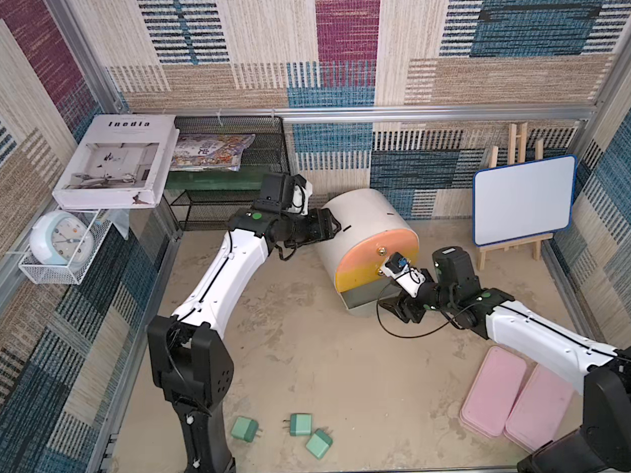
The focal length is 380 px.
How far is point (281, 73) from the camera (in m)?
0.89
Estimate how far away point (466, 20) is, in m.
0.81
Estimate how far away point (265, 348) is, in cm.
96.8
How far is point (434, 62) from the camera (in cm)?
88.2
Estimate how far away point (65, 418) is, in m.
0.78
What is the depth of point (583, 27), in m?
0.83
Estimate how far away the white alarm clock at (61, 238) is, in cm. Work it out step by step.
Edges: (61, 211), (61, 265)
True size ≈ 9.5 cm
Apparent size = 265 - 211 = 54 px
Depth = focal length × true size / apparent size = 380 × 9.5 / 54 = 66.9 cm
